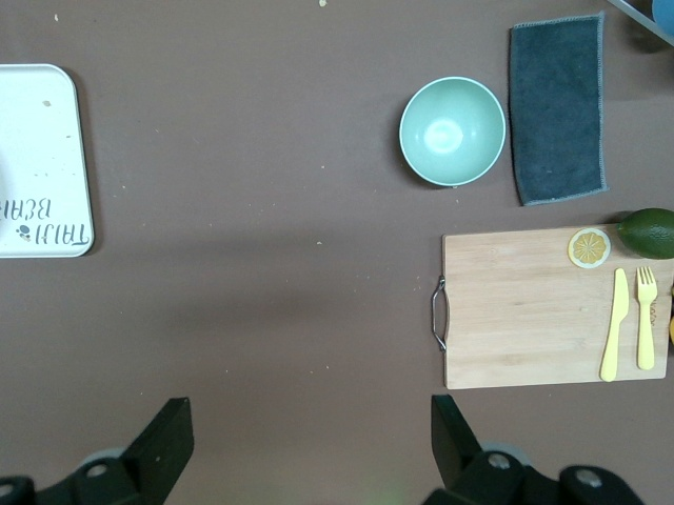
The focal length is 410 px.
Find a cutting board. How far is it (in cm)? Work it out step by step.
Pixel: (530, 312)
Edge pixels: (554, 229), (562, 382)
Size in pixels = sqrt((562 - 554)^2 + (382 - 229)^2) = 153 px
Physical size: about 23.5 cm
Distance = focal length * physical size / size in pixels = 410 * 23.5 / 153 = 63.0 cm
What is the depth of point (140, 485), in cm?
11.1
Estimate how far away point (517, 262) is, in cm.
58.4
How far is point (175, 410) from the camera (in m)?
0.136
